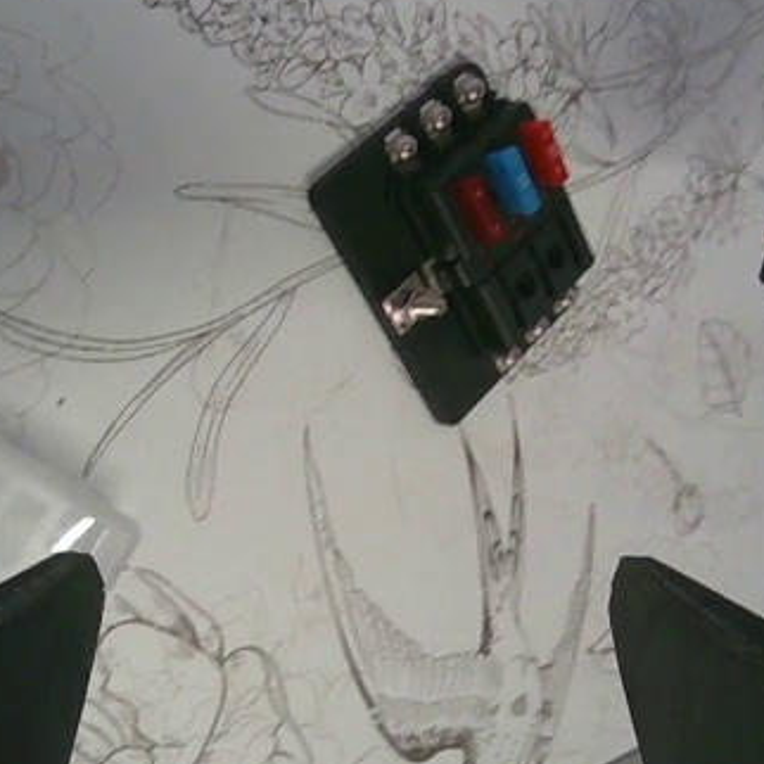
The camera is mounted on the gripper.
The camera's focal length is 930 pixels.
<question>In the direction the gripper is pointing, how far off is the red fuse @ (x=539, y=143), in metres? Return JSON.</question>
<answer>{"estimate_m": 0.150}</answer>
<question>In this image, how far are the gripper's fingertips from the blue fuse @ (x=513, y=183), in metres? Return JSON.</question>
<answer>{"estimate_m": 0.147}</answer>
<question>How far must I translate sideways so my jaws align with the red fuse @ (x=539, y=143), in metres? Return JSON. Positive means right.</question>
<answer>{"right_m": 0.055}</answer>
